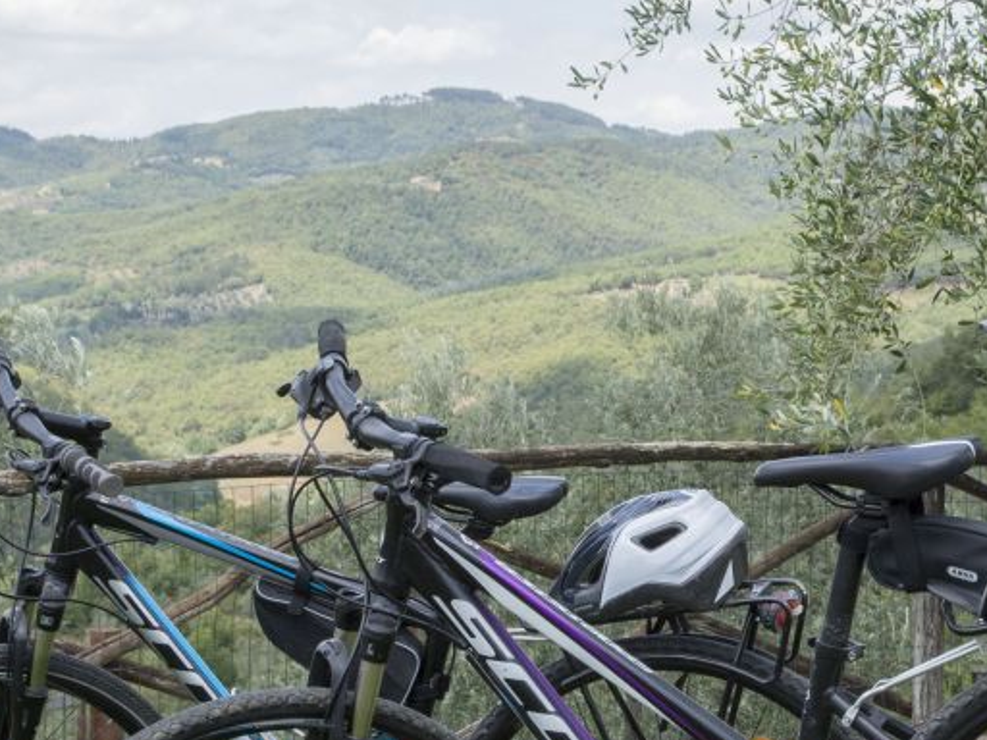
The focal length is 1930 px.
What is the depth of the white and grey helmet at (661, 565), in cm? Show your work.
Edge pixels: (555, 579), (747, 554)
Physical size ≈ 36.9 cm
Size in the image = √((747 − 555)² + (579 − 554)²) = 194 px
Distance from the camera = focal length × physical size / size in the image = 1930 × 36.9 / 194 = 367.1 cm
